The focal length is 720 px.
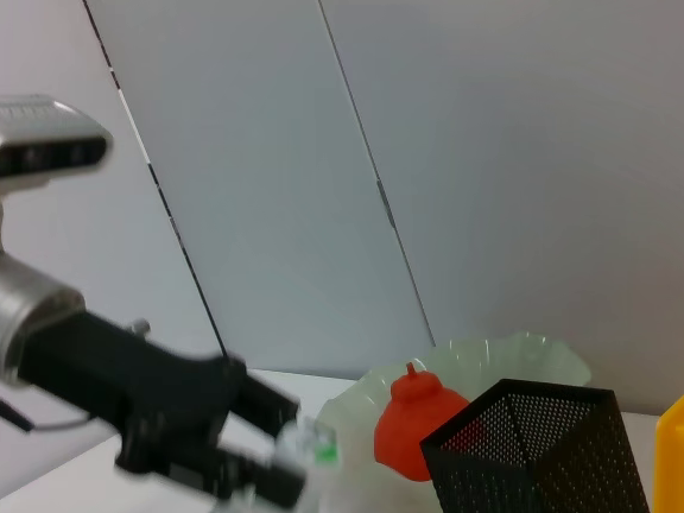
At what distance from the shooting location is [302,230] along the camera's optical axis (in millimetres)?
792

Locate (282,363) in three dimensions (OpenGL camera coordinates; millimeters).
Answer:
(-77, -138, -927)

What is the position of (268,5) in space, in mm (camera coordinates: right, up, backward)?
(-70, 243, -700)

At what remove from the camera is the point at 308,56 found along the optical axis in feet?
2.249

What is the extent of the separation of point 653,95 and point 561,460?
260 mm

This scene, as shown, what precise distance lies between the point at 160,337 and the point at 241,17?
0.444 meters

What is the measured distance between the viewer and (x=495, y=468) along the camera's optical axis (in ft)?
1.033

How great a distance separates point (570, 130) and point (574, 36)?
6.4 cm

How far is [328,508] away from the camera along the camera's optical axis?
555 mm

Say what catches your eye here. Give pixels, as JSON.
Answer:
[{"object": "white-green cap", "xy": [318, 448]}]

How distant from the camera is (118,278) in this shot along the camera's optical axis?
3.080ft

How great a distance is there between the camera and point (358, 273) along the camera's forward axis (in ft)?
2.462

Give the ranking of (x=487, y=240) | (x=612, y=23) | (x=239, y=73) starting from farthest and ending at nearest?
(x=239, y=73) → (x=487, y=240) → (x=612, y=23)

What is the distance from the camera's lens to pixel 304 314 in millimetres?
849

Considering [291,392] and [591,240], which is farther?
[291,392]

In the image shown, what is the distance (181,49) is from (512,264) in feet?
1.548

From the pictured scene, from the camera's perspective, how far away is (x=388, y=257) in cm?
70.5

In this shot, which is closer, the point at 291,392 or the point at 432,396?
the point at 432,396
